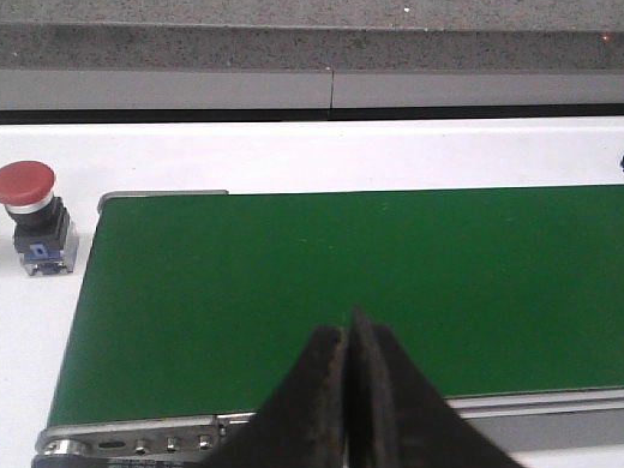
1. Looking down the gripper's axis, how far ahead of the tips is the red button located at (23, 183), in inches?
10.2 in
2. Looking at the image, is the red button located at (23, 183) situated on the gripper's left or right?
left
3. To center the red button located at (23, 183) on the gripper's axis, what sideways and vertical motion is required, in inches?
left by 7.7 in; down by 1.2 in
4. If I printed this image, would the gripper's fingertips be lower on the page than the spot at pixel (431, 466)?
no
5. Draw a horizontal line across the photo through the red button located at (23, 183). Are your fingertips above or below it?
below
